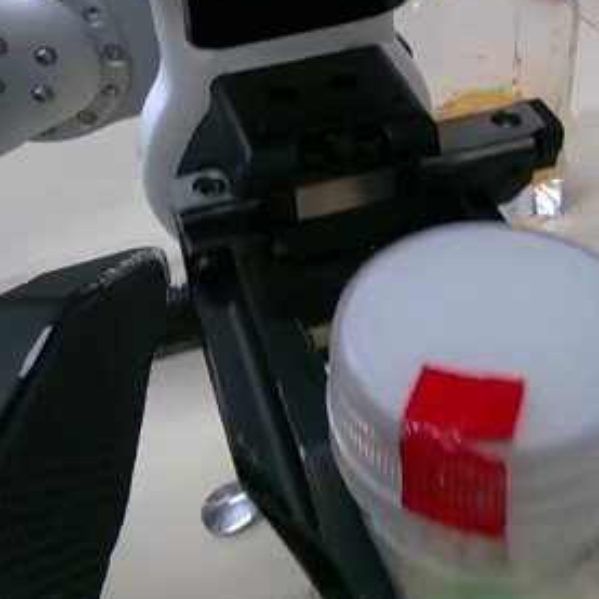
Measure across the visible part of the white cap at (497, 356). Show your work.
Physical size ≈ 3.8 cm
Opposite edges: (469, 557), (515, 229)
Size in pixels = √((515 − 469)² + (557 − 229)²) = 331 px
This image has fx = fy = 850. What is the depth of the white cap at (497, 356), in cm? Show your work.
Distance from the camera = focal length × physical size / size in pixels = 850 × 3.8 / 331 = 9.8 cm
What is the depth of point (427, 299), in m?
0.095
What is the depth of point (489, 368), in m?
0.087
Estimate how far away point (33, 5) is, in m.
0.218
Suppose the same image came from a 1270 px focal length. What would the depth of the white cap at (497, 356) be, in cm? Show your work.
Distance from the camera = focal length × physical size / size in pixels = 1270 × 3.8 / 331 = 14.6 cm
